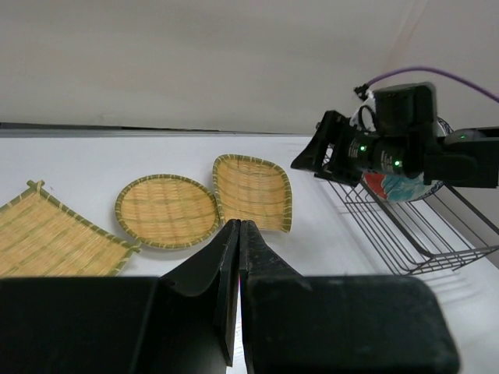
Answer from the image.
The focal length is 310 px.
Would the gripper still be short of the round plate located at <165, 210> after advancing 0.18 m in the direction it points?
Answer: yes
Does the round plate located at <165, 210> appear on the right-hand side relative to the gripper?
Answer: no
